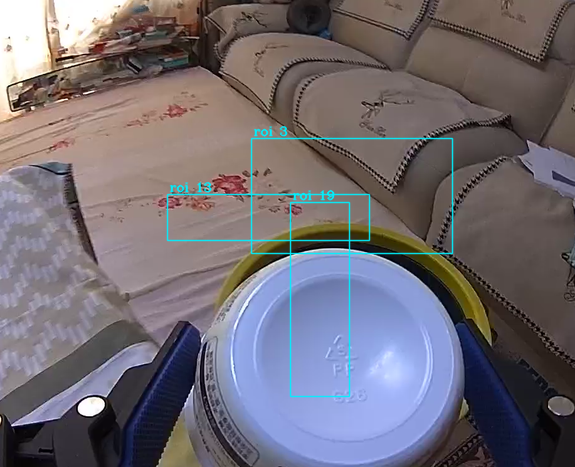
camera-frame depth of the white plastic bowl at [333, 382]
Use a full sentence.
The camera is separated from the white plastic bowl at [333, 382] by 3.2 inches.

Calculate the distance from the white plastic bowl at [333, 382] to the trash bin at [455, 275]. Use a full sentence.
Between the white plastic bowl at [333, 382] and the trash bin at [455, 275], the distance is 11.9 inches.

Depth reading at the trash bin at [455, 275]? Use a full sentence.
By my estimate, the trash bin at [455, 275] is 13.5 inches from the camera.

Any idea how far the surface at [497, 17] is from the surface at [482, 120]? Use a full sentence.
Measured in 3D, the distance from the surface at [497, 17] to the surface at [482, 120] is 20.3 inches.

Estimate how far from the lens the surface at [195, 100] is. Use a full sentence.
Measured from the camera, the surface at [195, 100] is 72.6 inches away.

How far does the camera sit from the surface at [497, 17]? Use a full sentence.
Relative to the camera, the surface at [497, 17] sits at a depth of 46.4 inches.

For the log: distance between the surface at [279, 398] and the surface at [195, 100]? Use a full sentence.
The estimated distance from the surface at [195, 100] to the surface at [279, 398] is 77.2 inches.

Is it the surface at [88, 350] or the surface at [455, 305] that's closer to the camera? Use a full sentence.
Of the surface at [88, 350] and the surface at [455, 305], the lower depth value goes to the surface at [88, 350].

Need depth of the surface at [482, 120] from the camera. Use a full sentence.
The depth of the surface at [482, 120] is 43.9 inches.

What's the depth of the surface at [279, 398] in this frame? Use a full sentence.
The surface at [279, 398] appears at a camera distance of 3.0 inches.

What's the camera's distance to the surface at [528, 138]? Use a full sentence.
The depth of the surface at [528, 138] is 45.6 inches.

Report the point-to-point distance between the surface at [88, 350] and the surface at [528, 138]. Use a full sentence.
In the real scene, the surface at [88, 350] and the surface at [528, 138] are separated by 56.1 inches, point to point.

